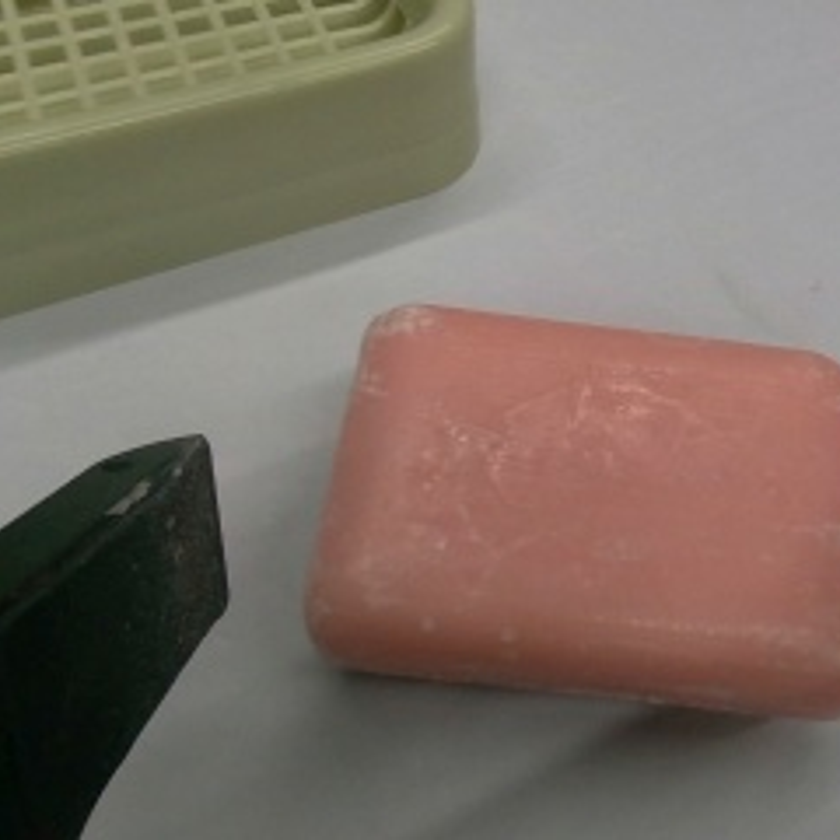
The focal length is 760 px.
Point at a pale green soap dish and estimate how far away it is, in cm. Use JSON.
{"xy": [36, 148], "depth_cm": 12.0}
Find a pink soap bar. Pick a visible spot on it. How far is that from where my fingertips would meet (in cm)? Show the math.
Where the fingertips would meet: pixel (579, 471), depth ~ 11.4 cm
Pink soap bar: pixel (600, 533), depth ~ 9.6 cm
Forward = object depth - fingertip depth = 9.6 - 11.4 = -1.8 cm
Right of the fingertips ~ 0.1 cm
Down from the fingertips ~ 0.7 cm
Straight-line distance = sqrt(forward**2 + right**2 + down**2) = sqrt((-1.8)**2 + 0.1**2 + 0.7**2) = 1.9 cm
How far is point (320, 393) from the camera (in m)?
0.138
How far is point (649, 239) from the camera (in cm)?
16.1
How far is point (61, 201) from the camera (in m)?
0.128
